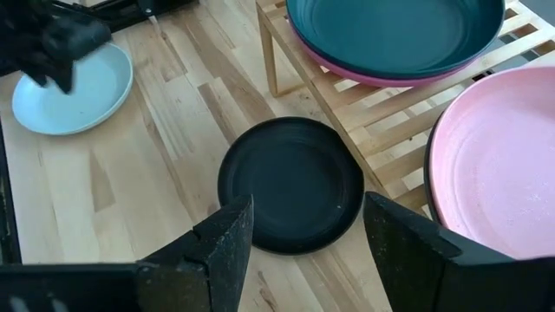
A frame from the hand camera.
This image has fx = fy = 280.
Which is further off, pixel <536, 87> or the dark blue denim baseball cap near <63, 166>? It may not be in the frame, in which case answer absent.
absent
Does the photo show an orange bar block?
No.
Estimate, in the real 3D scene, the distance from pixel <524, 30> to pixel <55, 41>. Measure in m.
0.47 meters.
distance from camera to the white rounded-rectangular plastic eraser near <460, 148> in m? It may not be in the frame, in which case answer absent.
absent
